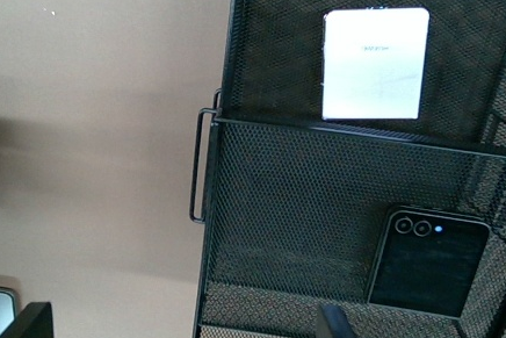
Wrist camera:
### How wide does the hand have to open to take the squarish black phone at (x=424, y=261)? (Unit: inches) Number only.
2.8

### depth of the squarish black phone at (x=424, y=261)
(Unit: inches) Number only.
13.1

